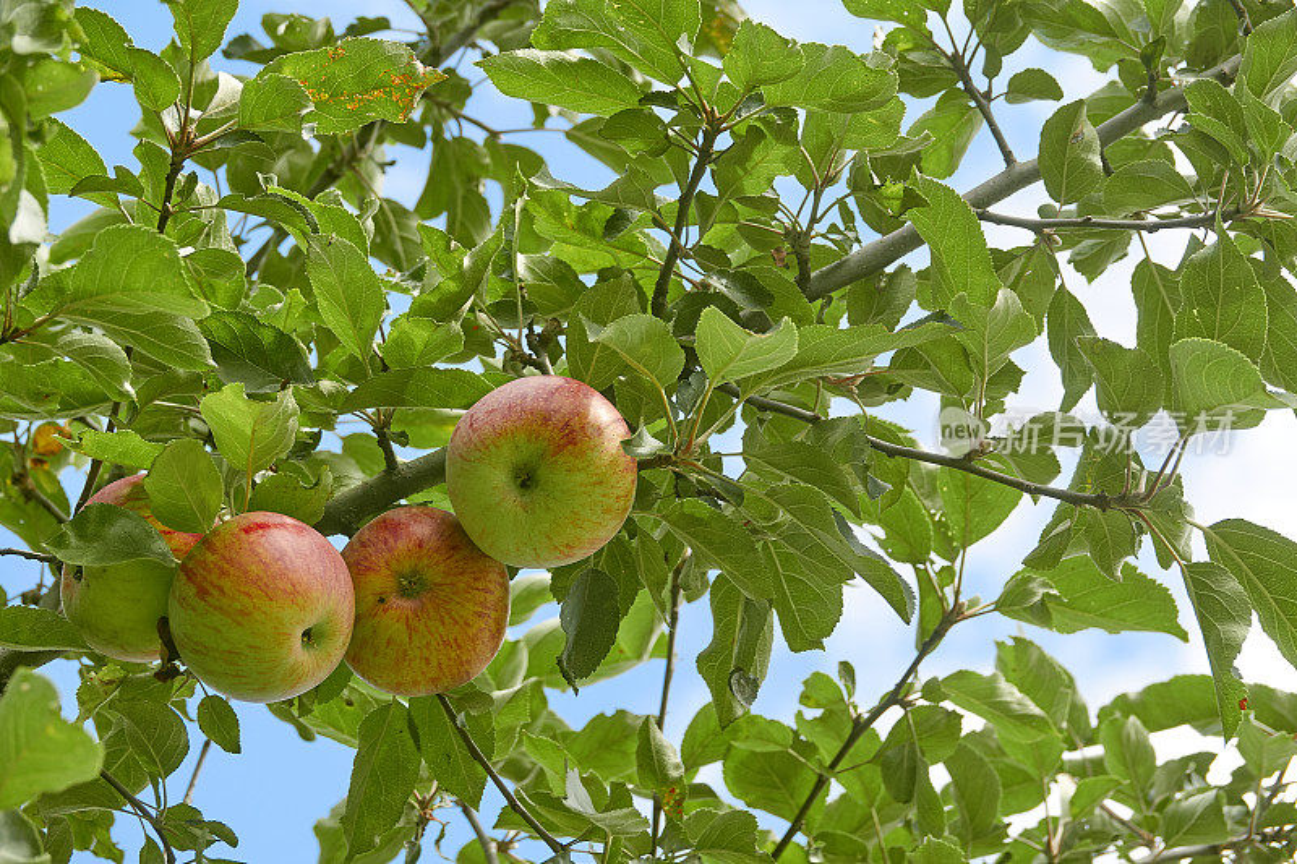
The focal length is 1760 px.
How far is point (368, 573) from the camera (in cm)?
61.8
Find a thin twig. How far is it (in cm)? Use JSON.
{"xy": [941, 459], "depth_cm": 64.9}
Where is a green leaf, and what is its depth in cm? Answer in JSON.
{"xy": [1090, 600], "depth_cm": 81.7}
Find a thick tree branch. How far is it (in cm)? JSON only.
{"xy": [997, 188], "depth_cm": 77.3}
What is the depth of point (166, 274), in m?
0.58
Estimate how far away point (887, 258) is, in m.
0.72
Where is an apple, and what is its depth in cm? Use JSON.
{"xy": [540, 472], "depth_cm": 60.0}
